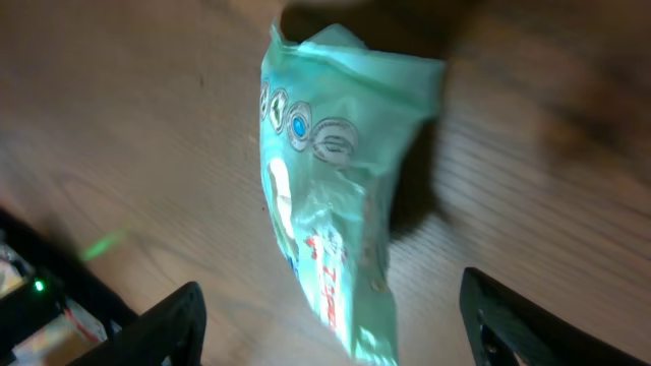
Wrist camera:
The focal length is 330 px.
> If the end effector travels 3.7 cm straight along where it's pointed, does it stop short of the teal packet at (349, 98)? Return a boolean.
false
> What would it take, sideways and vertically, for the arm to point at the teal packet at (349, 98)?
Shift it 0.8 cm right and 5.3 cm up.
